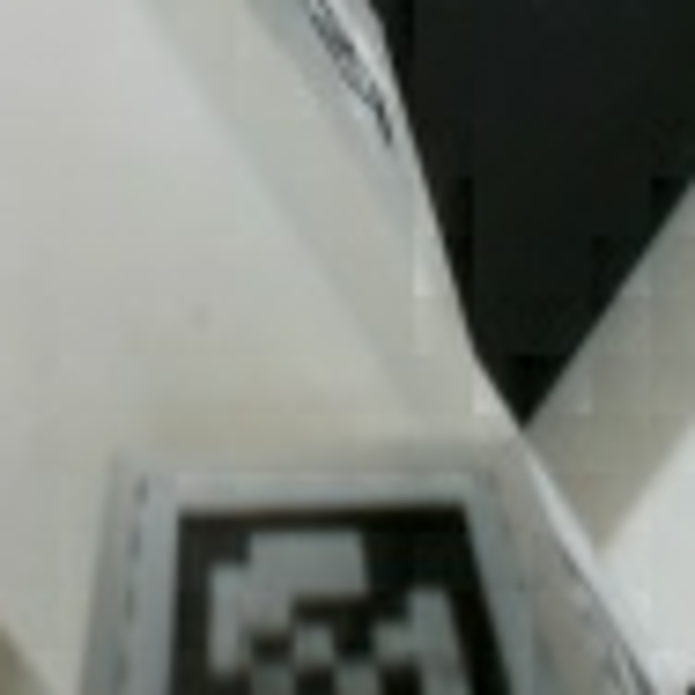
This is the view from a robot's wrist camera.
The surface at (210, 129) and the surface at (639, 77): which one is nearer to the camera?
Answer: the surface at (210, 129)
The surface at (55, 358) and the surface at (484, 247): which one is nearer to the camera?
Answer: the surface at (55, 358)
The surface at (669, 432) and the surface at (129, 181): which one is nearer to the camera?
Answer: the surface at (129, 181)
